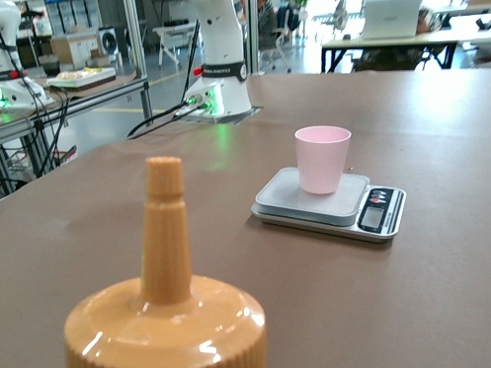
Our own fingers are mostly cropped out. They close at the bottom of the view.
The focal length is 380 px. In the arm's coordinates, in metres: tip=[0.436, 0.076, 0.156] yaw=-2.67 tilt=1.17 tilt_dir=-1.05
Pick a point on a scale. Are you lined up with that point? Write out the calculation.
Scale: pixel (364, 211)
Spot straight below the gripper: below the image
Error right in the image: about 0.220 m
Error up in the image: about 0.359 m
Image right, in the arm's axes = (cos(yaw), sin(yaw)) = (cos(-2.67), sin(-2.67)) = (-0.891, -0.454)
Image up, in the arm's axes = (-sin(yaw), cos(yaw)) = (0.454, -0.891)
Move = error right * image right + error up * image up = 0.220 * (-0.891, -0.454) + 0.359 * (0.454, -0.891) = (-0.033, -0.420) m
Goal = tip + move = (0.436, 0.076) + (-0.033, -0.420) = (0.403, -0.344) m
Length of the move = sqrt((-0.033)^2 + (-0.420)^2) = 0.421 m
Lined up (within 0.02 m)? 0.421 >= 0.02, so no
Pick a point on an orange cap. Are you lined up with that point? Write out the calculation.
Orange cap: pixel (166, 347)
Spot straight below the gripper: below the image
Error right in the image: about 0.009 m
Error up in the image: about -0.055 m (as if seen from straight overhead; perspective puts the point's pixel above the landing spot)
Image right, in the arm's axes = (cos(yaw), sin(yaw)) = (cos(-2.67), sin(-2.67)) = (-0.891, -0.454)
Image up, in the arm's axes = (-sin(yaw), cos(yaw)) = (0.454, -0.891)
Move = error right * image right + error up * image up = 0.009 * (-0.891, -0.454) + (-0.055) * (0.454, -0.891) = (-0.033, 0.045) m
Goal = tip + move = (0.436, 0.076) + (-0.033, 0.045) = (0.403, 0.121) m
Length of the move = sqrt((-0.033)^2 + 0.045^2) = 0.056 m
Lined up (within 0.02 m)? 0.056 >= 0.02, so no
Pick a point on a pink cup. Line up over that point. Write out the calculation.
Pink cup: pixel (321, 145)
Spot straight below the gripper: below the image
Error right in the image: about 0.162 m
Error up in the image: about 0.378 m
Image right, in the arm's axes = (cos(yaw), sin(yaw)) = (cos(-2.67), sin(-2.67)) = (-0.891, -0.454)
Image up, in the arm's axes = (-sin(yaw), cos(yaw)) = (0.454, -0.891)
Move = error right * image right + error up * image up = 0.162 * (-0.891, -0.454) + 0.378 * (0.454, -0.891) = (0.027, -0.410) m
Goal = tip + move = (0.436, 0.076) + (0.027, -0.410) = (0.463, -0.334) m
Length of the move = sqrt(0.027^2 + (-0.410)^2) = 0.411 m
Lined up already (within 0.02 m)? 0.411 >= 0.02, so no
